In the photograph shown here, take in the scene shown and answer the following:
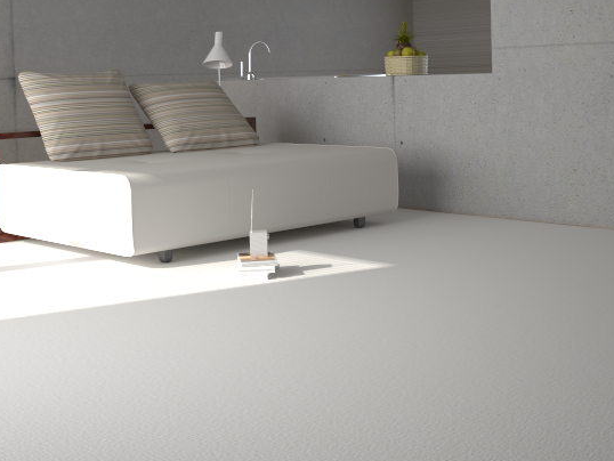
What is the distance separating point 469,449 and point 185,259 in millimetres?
3267

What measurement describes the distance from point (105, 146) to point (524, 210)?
2.87 metres

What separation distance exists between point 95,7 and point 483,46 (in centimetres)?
478

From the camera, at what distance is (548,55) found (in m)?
6.58

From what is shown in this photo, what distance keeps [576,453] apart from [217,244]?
12.6ft

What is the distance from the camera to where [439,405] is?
3185mm

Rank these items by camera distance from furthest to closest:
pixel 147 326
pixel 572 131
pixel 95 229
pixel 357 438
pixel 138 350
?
pixel 572 131 → pixel 95 229 → pixel 147 326 → pixel 138 350 → pixel 357 438

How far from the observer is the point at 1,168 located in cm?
654

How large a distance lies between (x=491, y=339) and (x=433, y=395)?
0.71 m

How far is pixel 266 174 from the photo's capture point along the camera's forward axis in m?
6.09

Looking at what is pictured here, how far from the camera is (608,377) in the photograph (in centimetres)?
340

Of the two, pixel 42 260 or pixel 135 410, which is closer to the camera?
pixel 135 410

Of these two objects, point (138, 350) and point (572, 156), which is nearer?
point (138, 350)

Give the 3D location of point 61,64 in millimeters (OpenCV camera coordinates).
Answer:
(-2321, -1565, 9470)

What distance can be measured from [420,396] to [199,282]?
7.01 ft

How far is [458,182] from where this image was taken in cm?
729

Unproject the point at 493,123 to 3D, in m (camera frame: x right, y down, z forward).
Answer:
(1.30, -0.74, 6.99)

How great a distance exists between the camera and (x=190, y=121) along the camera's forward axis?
719 cm

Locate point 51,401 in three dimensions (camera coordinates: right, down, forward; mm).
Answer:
(-825, 546, 3379)

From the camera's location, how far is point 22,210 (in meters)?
6.35

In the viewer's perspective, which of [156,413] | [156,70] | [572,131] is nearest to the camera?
[156,413]

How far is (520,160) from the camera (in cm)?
686

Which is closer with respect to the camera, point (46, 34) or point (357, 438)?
point (357, 438)
